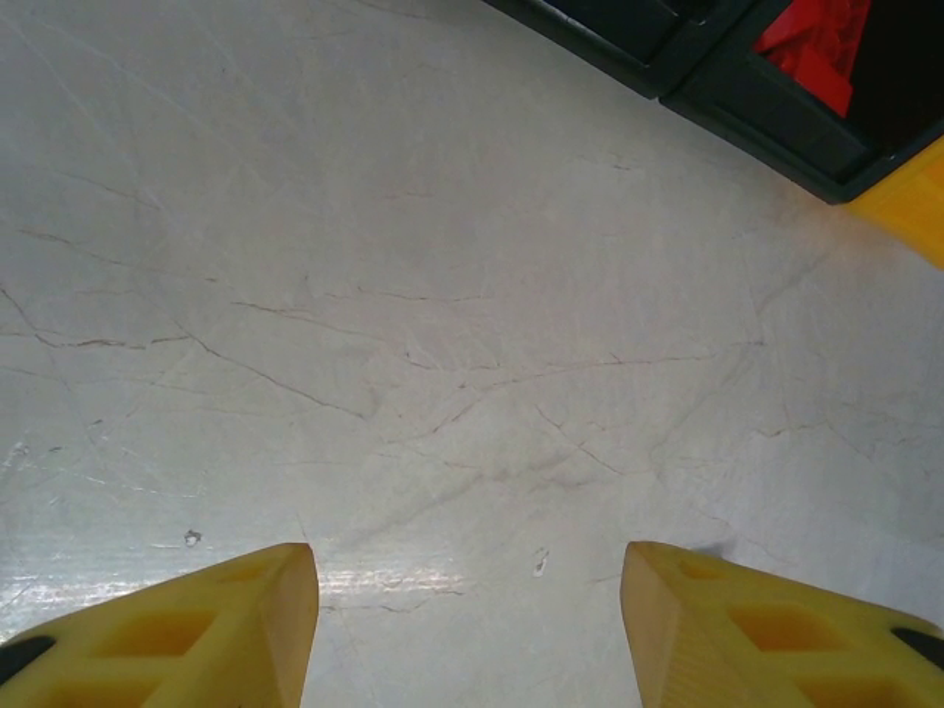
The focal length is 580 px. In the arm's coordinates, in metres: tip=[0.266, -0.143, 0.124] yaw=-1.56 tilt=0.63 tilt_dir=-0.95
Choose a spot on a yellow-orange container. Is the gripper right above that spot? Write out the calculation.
Yellow-orange container: pixel (907, 199)
Where the gripper would land: (294, 436)
Gap right in the image: about 0.270 m
Gap up in the image: about 0.086 m
Image right, in the arm's axes = (cos(yaw), sin(yaw)) = (cos(-1.56), sin(-1.56)) = (0.011, -1.000)
Image up, in the arm's axes = (-sin(yaw), cos(yaw)) = (1.000, 0.011)
Move = gap right * image right + gap up * image up = 0.270 * (0.011, -1.000) + 0.086 * (1.000, 0.011) = (0.089, -0.269) m
New position = tip + move = (0.266, -0.143) + (0.089, -0.269) = (0.355, -0.412) m
Length of the move = sqrt(0.089^2 + (-0.269)^2) = 0.283 m
Lined up (within 0.02 m)? 0.283 >= 0.02, so no
